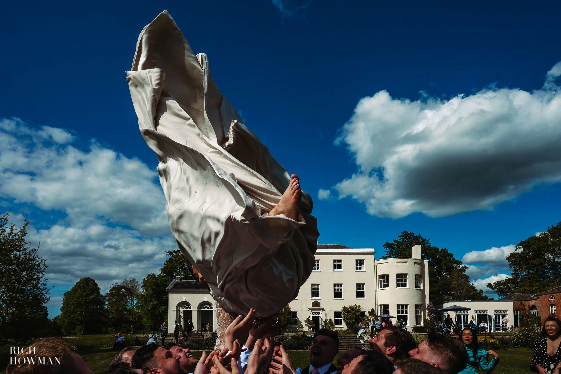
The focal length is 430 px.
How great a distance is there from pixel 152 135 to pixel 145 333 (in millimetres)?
55425

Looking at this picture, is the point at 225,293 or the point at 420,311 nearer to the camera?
the point at 225,293

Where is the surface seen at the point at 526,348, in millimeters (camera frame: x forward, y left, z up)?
(27812, -16075, -10549)

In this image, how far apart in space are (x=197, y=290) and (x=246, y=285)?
41.8m

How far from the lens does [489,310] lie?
164 ft

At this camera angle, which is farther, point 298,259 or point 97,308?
point 97,308

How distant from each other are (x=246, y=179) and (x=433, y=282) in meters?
67.4

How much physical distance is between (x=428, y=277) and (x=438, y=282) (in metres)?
19.1

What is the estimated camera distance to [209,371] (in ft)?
9.50

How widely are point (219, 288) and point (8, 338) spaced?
25.5 meters

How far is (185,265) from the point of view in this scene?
57.3m

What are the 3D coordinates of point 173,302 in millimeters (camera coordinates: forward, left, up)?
(43625, 10942, -11827)

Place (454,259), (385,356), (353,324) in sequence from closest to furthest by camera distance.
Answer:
(385,356) → (353,324) → (454,259)

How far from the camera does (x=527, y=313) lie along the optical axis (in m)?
49.4

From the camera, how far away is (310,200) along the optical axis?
5.12 meters

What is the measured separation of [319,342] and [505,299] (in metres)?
55.2

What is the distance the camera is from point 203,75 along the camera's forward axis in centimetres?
572

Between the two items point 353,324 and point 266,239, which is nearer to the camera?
point 266,239

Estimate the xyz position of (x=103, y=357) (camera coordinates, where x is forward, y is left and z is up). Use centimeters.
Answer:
(2309, 958, -924)

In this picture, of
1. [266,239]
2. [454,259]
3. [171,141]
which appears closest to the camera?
[266,239]

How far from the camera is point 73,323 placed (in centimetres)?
6731

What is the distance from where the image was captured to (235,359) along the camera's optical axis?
2785 millimetres

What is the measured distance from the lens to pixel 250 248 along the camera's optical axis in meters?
4.28
